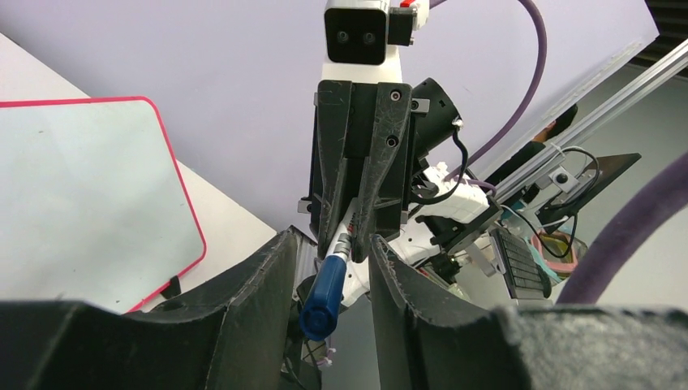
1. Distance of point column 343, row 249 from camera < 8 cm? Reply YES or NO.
NO
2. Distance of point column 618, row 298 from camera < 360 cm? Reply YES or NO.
YES
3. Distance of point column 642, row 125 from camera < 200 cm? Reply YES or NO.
NO
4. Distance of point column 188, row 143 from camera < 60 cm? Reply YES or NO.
NO
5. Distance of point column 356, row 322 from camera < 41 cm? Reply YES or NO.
NO
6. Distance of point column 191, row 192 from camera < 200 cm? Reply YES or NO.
YES
